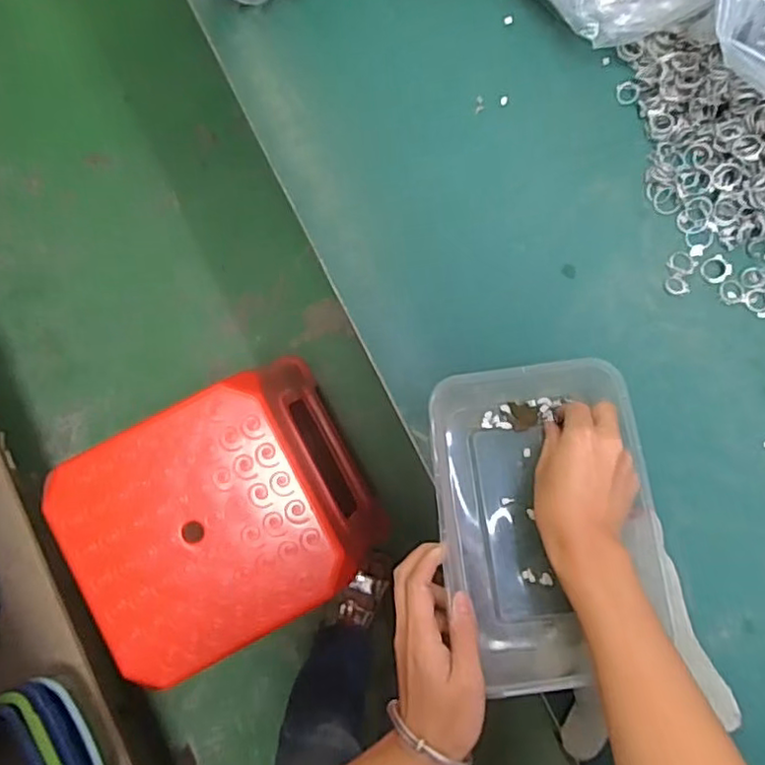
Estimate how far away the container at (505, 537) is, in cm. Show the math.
Endpoints: (518, 366), (576, 689)
Real span ≈ 24.4 cm
Apparent span = √((576 − 518)² + (689 − 366)²) = 328 px
Focal length ≈ 640 px
Distance = focal length × real span / apparent span = 640 × 24.4 / 328 = 47.6 cm
